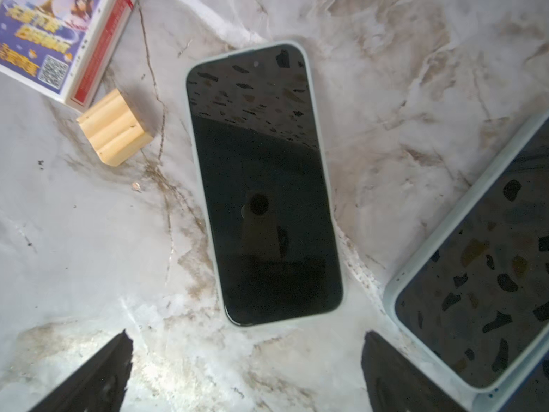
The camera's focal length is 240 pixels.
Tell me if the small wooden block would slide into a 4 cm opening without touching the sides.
yes
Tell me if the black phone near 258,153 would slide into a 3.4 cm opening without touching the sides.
no
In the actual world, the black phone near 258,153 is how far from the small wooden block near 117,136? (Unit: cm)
8.2 cm
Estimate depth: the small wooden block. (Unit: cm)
13.6 cm
